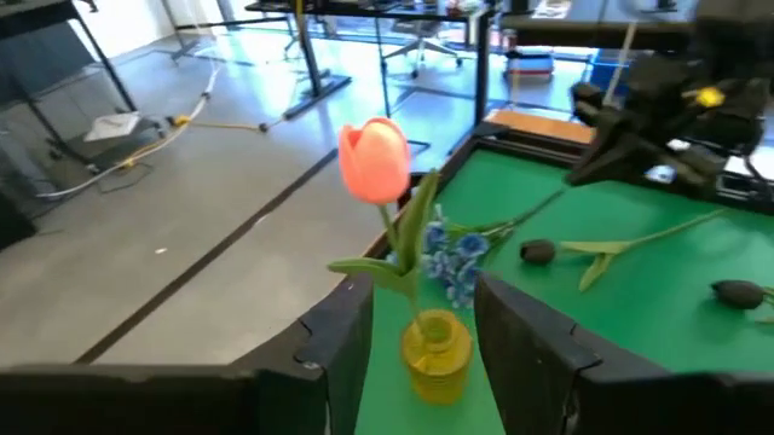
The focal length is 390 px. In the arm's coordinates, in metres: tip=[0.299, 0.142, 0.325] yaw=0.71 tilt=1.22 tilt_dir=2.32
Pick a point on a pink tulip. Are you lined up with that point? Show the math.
Pink tulip: at (375, 160)
Spot straight below the gripper: below the image
Error right in the image ≈ -0.020 m
Error up in the image ≈ 0.101 m
Image right, in the arm's axes = (cos(yaw), sin(yaw)) = (cos(0.71), sin(0.71)) = (0.758, 0.652)
Image up, in the arm's axes = (-sin(yaw), cos(yaw)) = (-0.652, 0.758)
Move = error right × image right + error up × image up = -0.020 × (0.758, 0.652) + 0.101 × (-0.652, 0.758) = (-0.081, 0.064) m
New position = tip + move = (0.299, 0.142) + (-0.081, 0.064) = (0.218, 0.206) m
Length of the move = √((-0.081)² + 0.064²) = 0.103 m
Lined up (within 0.02 m)? 0.103 ≥ 0.02, so no
